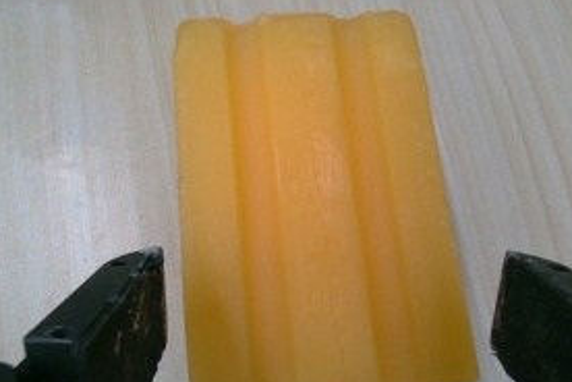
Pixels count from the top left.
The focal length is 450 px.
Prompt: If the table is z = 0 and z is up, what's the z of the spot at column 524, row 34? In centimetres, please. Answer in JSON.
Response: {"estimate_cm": 0.0}

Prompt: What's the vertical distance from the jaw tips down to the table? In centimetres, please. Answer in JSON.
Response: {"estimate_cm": 8.8}

